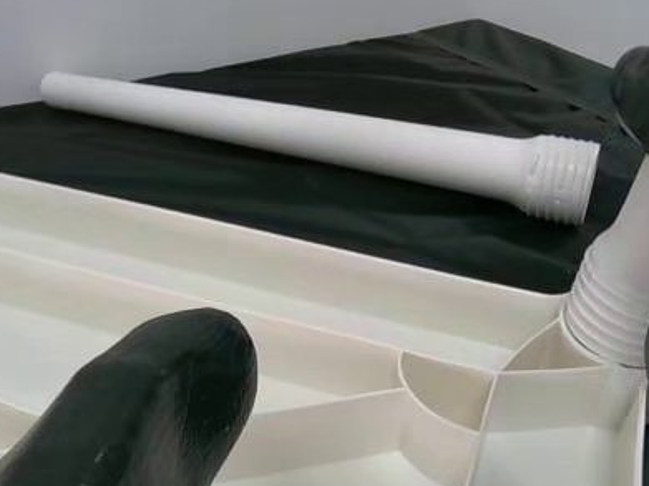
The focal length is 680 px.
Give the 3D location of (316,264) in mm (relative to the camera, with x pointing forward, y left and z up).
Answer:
(321, 3, -11)

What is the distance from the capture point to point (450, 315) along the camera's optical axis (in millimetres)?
297

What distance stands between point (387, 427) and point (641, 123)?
13.3 cm

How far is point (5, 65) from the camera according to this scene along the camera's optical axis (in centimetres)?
53.3

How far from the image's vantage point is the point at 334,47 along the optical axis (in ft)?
2.267

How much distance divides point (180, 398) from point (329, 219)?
0.363 m

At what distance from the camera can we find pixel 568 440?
24.1 centimetres

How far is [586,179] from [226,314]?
1.087 feet

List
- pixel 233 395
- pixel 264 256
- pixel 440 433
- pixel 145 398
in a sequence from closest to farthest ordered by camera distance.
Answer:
pixel 145 398, pixel 233 395, pixel 440 433, pixel 264 256

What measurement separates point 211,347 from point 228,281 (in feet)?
0.846

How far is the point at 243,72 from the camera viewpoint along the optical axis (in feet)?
2.128

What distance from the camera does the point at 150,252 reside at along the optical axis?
0.357m

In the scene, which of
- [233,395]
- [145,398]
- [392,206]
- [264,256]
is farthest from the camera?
[392,206]

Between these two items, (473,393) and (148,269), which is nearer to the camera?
(473,393)

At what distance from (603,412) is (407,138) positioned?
0.773 ft

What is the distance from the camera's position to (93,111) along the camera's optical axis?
561mm

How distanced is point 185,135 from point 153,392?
48.0 centimetres

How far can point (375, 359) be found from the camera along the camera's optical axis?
260 millimetres

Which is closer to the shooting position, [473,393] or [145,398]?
[145,398]

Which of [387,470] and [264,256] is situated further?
[264,256]

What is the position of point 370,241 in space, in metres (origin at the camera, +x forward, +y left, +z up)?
(0.413, -0.030, 0.001)

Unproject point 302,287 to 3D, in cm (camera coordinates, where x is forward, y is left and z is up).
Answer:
(32.7, 0.9, -2.2)

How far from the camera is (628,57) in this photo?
197mm
